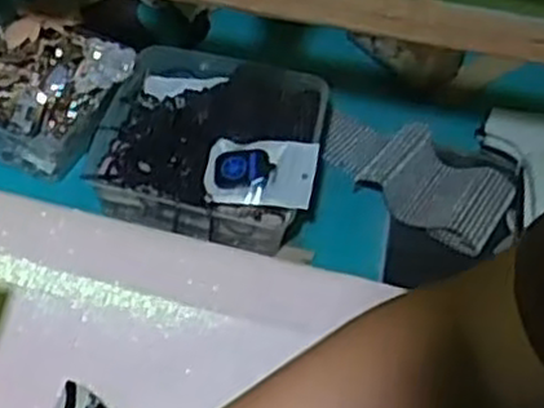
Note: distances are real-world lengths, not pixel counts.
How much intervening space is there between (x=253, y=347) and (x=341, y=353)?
19.6cm

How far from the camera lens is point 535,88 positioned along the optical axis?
3.013 ft

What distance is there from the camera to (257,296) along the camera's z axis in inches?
24.22

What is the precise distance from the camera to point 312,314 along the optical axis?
2.025 ft

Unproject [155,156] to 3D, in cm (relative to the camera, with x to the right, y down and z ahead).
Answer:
(-10.7, -4.3, 77.8)

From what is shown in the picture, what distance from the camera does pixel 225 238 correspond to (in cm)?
76.9

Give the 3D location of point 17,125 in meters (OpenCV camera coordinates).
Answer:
(-0.242, -0.073, 0.793)

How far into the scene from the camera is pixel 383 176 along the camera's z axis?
0.83 metres

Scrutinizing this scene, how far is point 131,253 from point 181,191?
0.16m

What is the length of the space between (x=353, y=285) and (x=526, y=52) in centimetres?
21.3

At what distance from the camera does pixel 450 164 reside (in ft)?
2.86

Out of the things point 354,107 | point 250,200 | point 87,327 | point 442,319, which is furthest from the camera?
point 354,107

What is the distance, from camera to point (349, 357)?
0.41 metres

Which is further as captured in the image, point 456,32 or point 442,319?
point 456,32

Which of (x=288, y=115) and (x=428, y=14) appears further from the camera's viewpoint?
(x=288, y=115)

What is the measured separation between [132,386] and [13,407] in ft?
0.26

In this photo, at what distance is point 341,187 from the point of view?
836 millimetres

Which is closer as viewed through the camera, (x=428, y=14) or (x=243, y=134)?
(x=428, y=14)

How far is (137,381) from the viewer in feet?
1.94

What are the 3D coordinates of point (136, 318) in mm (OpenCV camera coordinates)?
(-95, 79, 599)

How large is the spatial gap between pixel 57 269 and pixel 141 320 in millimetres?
75

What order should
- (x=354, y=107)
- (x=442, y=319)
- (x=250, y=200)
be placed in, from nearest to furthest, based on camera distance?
1. (x=442, y=319)
2. (x=250, y=200)
3. (x=354, y=107)

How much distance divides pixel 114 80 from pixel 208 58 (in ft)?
0.33
